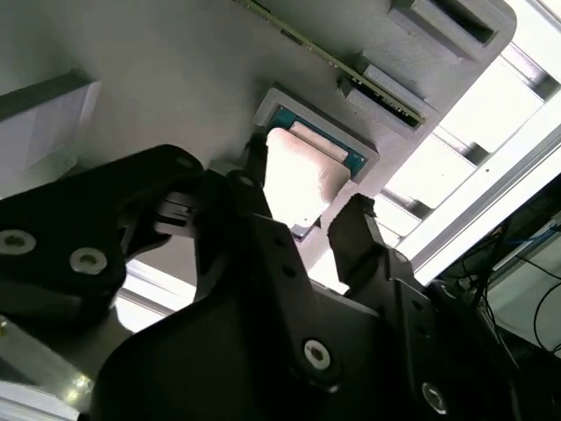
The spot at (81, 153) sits 7 in from the camera.
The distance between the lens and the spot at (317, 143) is 6 in.
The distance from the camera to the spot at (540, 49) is 6 in.
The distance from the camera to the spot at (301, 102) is 6 in.
